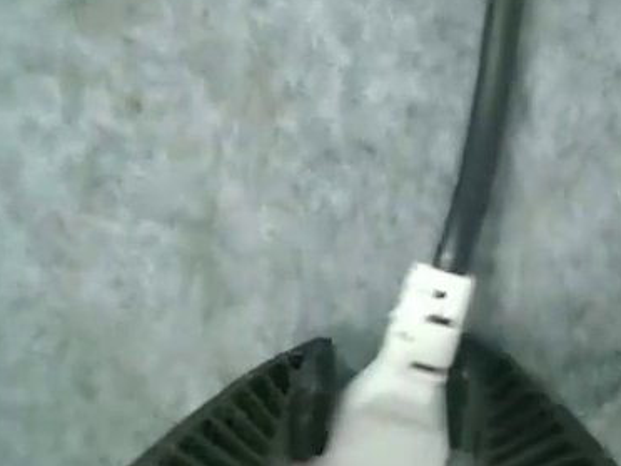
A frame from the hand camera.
[INFO] estimated 3D distance, point [374, 126] to point [291, 251]: 25 mm
[INFO] point [383, 249] camera range: 123 mm
[INFO] point [336, 44] depth: 119 mm
[INFO] viewer distance to point [374, 126]: 120 mm
[INFO] distance between point [383, 289] and point [383, 249]: 7 mm
[INFO] point [383, 289] depth estimate: 124 mm
[INFO] distance from camera to point [291, 251]: 125 mm
[INFO] point [234, 136] distance from viewpoint: 124 mm
